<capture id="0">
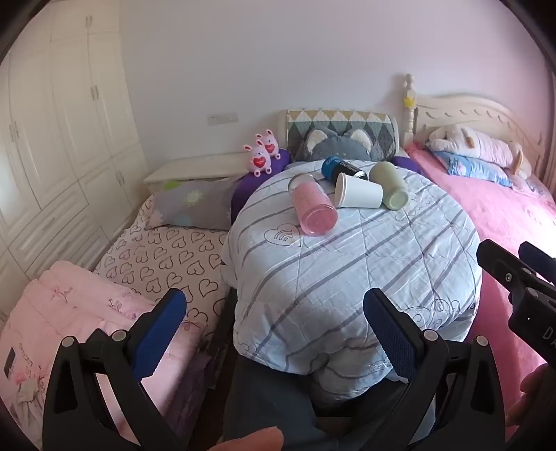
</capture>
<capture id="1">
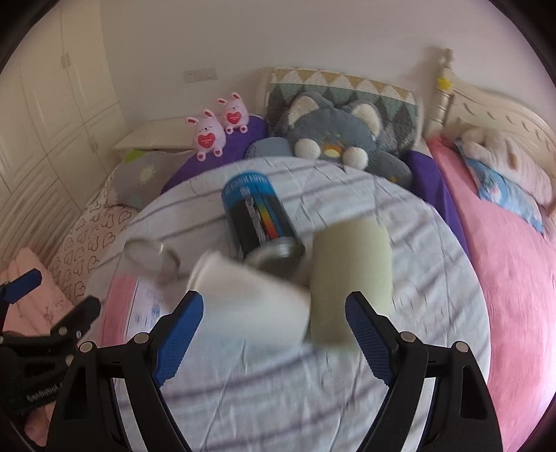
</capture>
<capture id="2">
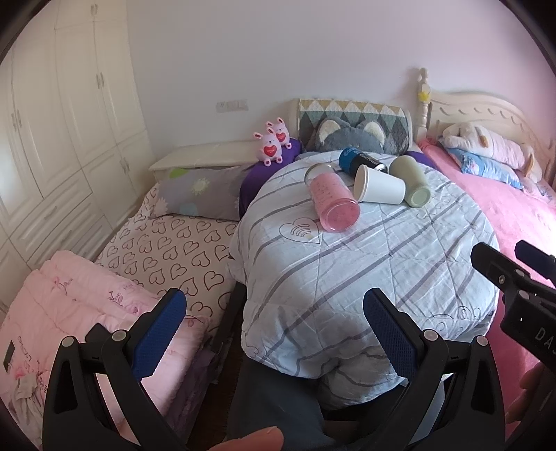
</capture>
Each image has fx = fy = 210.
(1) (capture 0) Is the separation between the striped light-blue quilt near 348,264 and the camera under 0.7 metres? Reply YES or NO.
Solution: YES.
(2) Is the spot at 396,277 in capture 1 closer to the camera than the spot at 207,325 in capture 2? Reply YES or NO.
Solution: YES.
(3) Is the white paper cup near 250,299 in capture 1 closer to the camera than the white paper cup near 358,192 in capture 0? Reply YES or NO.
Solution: YES.
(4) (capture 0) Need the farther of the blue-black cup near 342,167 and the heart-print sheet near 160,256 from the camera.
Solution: The heart-print sheet.
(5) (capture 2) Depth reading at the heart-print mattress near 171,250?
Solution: Around 0.967 metres.
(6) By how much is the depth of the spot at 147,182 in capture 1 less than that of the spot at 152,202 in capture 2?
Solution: 0.422 metres.
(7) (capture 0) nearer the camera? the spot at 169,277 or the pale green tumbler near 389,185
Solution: The pale green tumbler near 389,185.
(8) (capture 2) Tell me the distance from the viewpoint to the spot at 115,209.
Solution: Around 1.460 metres.
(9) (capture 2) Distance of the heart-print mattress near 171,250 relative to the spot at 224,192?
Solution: Around 0.399 metres.
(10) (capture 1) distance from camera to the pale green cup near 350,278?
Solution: Around 0.152 metres.
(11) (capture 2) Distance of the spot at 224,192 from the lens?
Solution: Around 1.074 metres.
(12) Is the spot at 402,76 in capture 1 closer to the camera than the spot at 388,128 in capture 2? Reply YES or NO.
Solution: YES.
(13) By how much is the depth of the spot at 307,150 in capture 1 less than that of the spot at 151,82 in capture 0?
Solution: 0.546 metres.
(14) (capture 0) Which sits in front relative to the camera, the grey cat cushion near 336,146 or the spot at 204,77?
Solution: The grey cat cushion near 336,146.
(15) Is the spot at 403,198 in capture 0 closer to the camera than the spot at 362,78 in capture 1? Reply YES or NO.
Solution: YES.
